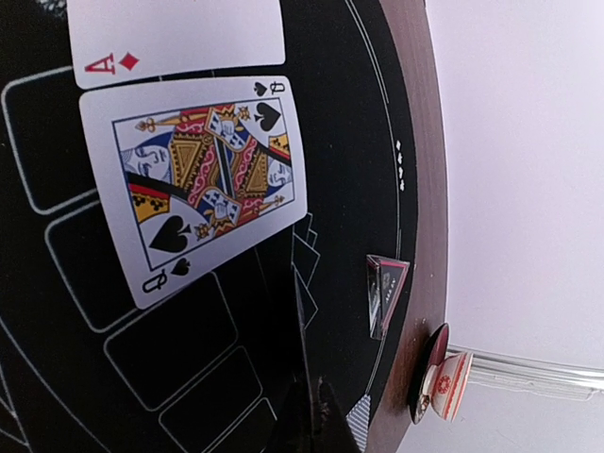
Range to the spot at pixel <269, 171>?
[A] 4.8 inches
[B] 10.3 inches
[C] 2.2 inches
A
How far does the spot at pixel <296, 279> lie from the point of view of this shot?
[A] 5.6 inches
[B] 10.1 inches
A
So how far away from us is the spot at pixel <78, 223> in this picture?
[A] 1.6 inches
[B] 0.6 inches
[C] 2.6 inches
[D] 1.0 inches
C
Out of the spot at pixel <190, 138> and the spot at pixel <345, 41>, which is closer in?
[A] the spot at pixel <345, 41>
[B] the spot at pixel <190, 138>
B
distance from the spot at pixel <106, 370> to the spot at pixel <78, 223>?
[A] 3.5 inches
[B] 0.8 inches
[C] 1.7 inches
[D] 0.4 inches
C
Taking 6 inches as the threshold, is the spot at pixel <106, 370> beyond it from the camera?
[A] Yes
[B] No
B
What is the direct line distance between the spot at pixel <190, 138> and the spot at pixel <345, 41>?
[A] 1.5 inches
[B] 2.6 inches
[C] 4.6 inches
C
